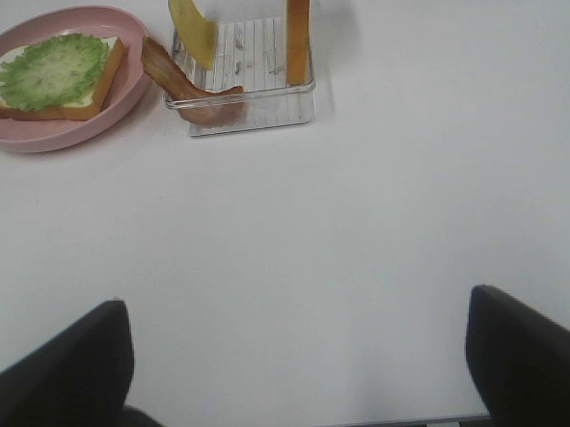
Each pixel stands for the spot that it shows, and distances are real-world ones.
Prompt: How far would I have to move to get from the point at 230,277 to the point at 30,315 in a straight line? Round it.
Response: I get 15 centimetres.

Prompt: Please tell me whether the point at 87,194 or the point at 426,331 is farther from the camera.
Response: The farther one is the point at 87,194.

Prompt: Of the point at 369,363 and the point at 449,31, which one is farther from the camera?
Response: It's the point at 449,31.

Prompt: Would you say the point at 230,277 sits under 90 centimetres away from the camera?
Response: yes

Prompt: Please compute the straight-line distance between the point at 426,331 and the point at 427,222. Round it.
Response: The distance is about 9 centimetres.

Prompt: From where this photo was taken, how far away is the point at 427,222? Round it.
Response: Roughly 37 centimetres.

